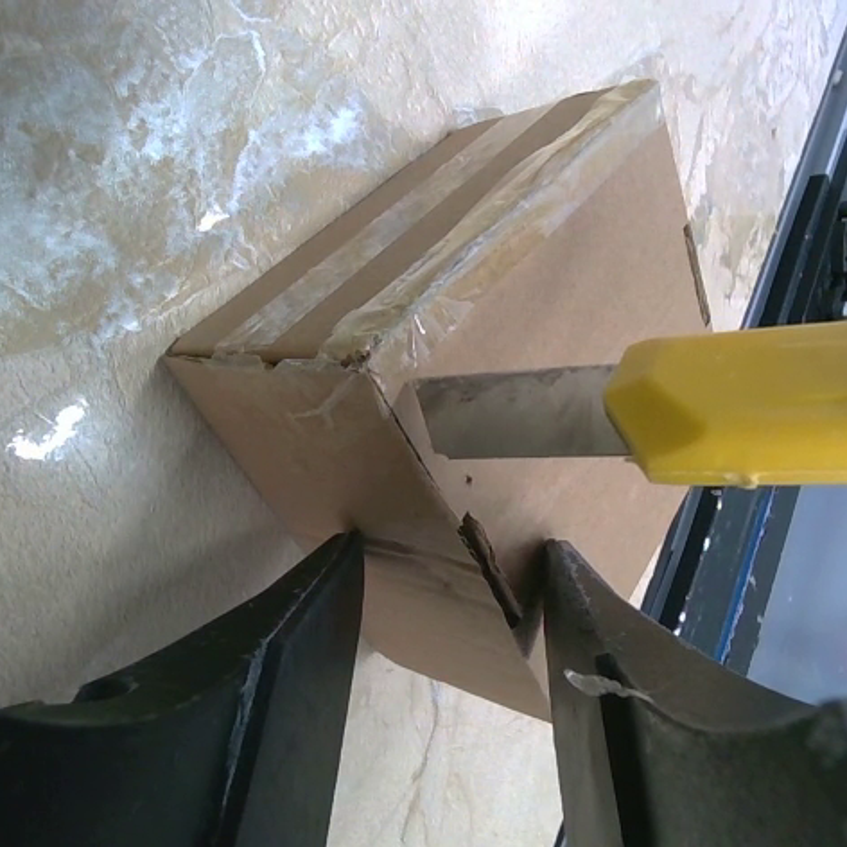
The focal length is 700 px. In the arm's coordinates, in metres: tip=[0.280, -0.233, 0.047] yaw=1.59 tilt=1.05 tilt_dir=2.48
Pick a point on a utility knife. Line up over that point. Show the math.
Utility knife: pixel (837, 417)
Where the gripper would land: (450, 551)
Gap right in the image ≈ -0.026 m (measured in the arm's xy plane; from this camera angle, the point appears right of the landing spot)
Gap up in the image ≈ 0.035 m
Image right, in the arm's axes = (cos(yaw), sin(yaw)) = (cos(1.59), sin(1.59)) = (-0.019, 1.000)
Image up, in the arm's axes = (-sin(yaw), cos(yaw)) = (-1.000, -0.019)
Move = gap right × image right + gap up × image up = -0.026 × (-0.019, 1.000) + 0.035 × (-1.000, -0.019) = (-0.035, -0.027) m
New position = tip + move = (0.280, -0.233) + (-0.035, -0.027) = (0.245, -0.260) m
Distance to move = √((-0.035)² + (-0.027)²) = 0.044 m
Already lined up (within 0.02 m)? 0.044 ≥ 0.02, so no
